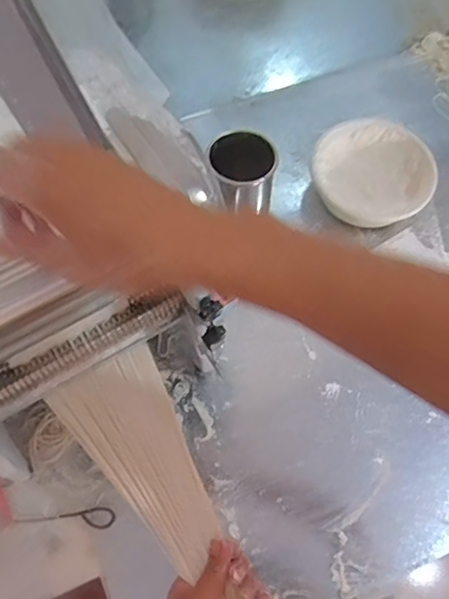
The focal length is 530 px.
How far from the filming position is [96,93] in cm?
47.9

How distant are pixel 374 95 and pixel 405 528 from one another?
80.2 centimetres

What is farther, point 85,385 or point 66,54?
point 85,385

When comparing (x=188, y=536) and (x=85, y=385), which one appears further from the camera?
(x=85, y=385)

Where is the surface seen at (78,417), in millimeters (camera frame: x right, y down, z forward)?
(-157, 130, 577)

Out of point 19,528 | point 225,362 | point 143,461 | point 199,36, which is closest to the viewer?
point 143,461

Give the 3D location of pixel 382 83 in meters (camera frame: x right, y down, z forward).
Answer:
(0.304, -0.408, 1.062)

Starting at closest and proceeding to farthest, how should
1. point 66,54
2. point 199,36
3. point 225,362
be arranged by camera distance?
point 66,54 < point 225,362 < point 199,36

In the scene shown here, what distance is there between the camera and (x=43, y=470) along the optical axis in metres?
0.685

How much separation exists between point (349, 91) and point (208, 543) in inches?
34.48

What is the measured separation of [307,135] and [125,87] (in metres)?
0.612

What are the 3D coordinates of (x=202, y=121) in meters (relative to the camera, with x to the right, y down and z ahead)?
(-0.042, -0.345, 1.104)

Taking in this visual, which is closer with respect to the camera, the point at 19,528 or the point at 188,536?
the point at 188,536

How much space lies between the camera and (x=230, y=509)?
2.192 feet

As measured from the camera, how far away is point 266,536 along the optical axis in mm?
651

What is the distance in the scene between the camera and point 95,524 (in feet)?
2.151

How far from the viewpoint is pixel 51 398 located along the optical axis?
0.577 metres

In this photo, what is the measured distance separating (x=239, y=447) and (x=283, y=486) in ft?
0.258

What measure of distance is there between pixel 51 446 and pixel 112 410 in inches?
7.01

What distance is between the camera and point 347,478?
687mm

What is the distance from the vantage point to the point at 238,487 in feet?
2.236

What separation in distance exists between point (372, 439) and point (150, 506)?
32.8 centimetres

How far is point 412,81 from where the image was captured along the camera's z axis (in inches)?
41.49
